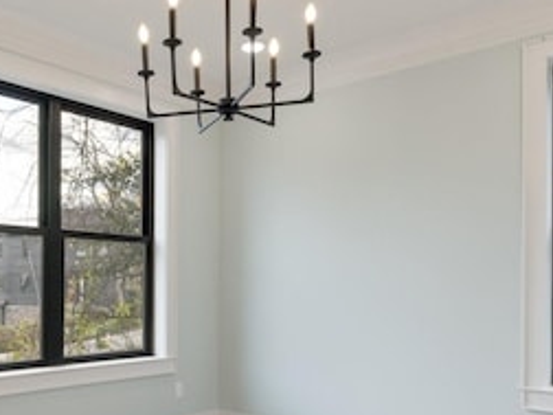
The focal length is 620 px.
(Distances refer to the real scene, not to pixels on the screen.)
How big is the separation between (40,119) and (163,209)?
1.16 m

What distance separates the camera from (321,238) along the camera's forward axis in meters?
4.64

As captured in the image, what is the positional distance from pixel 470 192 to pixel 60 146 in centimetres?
264

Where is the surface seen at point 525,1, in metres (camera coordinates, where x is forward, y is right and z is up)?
(3.98, 1.31, 1.08)

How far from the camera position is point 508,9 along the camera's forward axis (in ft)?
13.3

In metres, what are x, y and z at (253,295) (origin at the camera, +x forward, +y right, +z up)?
(4.94, -0.21, -0.71)

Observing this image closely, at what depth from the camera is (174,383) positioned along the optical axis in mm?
4640

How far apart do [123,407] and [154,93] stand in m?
2.33

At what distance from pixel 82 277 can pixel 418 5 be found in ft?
8.77

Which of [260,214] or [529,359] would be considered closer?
[529,359]

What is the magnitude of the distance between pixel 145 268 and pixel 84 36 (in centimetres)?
173

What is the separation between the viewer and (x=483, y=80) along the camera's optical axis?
13.6ft

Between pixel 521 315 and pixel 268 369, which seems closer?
pixel 521 315

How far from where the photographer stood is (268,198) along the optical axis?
4.94 m

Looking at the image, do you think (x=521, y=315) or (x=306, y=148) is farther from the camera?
(x=306, y=148)

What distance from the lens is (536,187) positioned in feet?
12.8

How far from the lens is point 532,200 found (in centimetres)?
389

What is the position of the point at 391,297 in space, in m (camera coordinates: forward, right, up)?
(4.27, 0.73, -0.62)

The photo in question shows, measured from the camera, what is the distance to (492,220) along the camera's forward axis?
3989 mm

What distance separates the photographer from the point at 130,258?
15.2 ft

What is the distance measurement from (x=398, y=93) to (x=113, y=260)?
2250 millimetres
